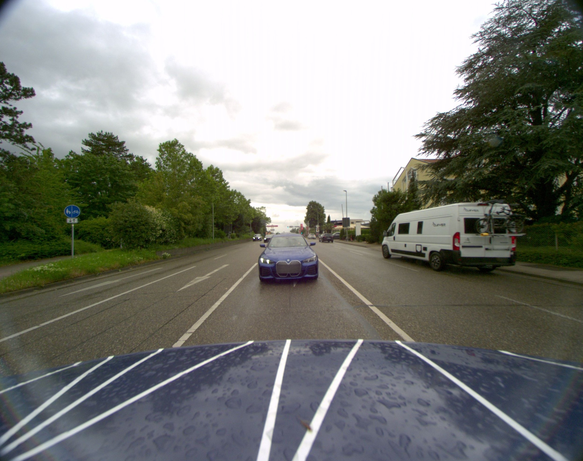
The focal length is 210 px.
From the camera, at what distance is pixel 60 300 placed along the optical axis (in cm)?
586

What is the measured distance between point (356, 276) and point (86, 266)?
1127cm

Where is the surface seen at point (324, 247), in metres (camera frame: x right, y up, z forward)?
(3.36, -1.75, 22.01)

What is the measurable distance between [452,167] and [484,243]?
903cm

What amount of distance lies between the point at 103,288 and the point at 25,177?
1964cm

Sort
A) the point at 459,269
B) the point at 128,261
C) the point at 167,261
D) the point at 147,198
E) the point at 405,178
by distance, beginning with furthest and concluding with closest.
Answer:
1. the point at 405,178
2. the point at 147,198
3. the point at 167,261
4. the point at 128,261
5. the point at 459,269

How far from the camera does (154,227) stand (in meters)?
14.2

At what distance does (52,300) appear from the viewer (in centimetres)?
588

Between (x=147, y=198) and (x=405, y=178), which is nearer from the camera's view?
(x=147, y=198)

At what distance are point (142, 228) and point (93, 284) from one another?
578cm

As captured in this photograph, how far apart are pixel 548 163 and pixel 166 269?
18.0 m

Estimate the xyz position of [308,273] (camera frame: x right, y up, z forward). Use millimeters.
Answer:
(504, -1295, 6419)

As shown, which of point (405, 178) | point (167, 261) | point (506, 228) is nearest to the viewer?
point (506, 228)

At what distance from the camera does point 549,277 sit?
23.0ft

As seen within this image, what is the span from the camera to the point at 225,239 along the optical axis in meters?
30.5

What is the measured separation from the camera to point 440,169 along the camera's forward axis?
52.8 ft

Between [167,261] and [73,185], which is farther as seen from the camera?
[73,185]

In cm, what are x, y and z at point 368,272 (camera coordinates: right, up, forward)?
(300, -165, 838)

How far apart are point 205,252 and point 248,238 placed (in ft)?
94.0

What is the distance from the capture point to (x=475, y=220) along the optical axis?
6.39 m

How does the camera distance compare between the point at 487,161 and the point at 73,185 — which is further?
the point at 73,185

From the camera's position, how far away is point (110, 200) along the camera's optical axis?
108 ft

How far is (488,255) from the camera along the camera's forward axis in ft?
20.3
